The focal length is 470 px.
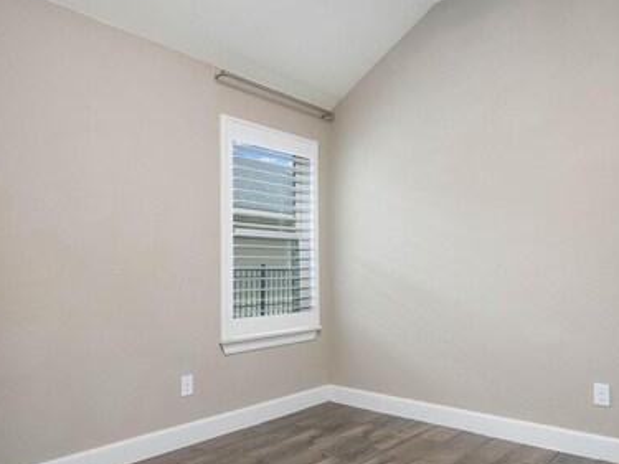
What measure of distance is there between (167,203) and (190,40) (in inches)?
38.9

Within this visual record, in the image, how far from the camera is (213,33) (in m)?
3.02

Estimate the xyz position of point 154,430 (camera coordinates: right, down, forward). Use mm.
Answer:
(-889, 1155, 2737)

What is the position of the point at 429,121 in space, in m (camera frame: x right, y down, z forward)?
(0.87, -0.77, 3.37)

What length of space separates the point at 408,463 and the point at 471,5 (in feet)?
9.52

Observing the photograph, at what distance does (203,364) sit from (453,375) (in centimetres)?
164

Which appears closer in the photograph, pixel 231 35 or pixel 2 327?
pixel 2 327

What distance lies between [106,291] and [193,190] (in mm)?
807

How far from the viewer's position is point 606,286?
8.08ft

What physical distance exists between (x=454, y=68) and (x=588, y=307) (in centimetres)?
179

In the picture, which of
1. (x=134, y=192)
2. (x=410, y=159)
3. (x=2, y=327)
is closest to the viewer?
(x=2, y=327)

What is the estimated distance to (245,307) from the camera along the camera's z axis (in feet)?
10.7

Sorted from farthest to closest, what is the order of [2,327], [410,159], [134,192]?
[410,159], [134,192], [2,327]

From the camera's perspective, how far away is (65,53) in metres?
2.60

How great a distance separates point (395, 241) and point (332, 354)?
1.09 meters

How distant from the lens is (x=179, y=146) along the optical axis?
9.88ft

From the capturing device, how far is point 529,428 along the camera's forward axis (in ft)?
8.75

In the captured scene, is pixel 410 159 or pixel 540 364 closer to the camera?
pixel 540 364

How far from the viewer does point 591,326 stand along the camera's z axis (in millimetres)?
2493

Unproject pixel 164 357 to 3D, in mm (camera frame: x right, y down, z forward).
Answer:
(-847, 751, 2827)

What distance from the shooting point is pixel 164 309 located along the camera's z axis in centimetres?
285

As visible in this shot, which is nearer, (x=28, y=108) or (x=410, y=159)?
(x=28, y=108)

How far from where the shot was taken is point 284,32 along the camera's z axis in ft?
10.5
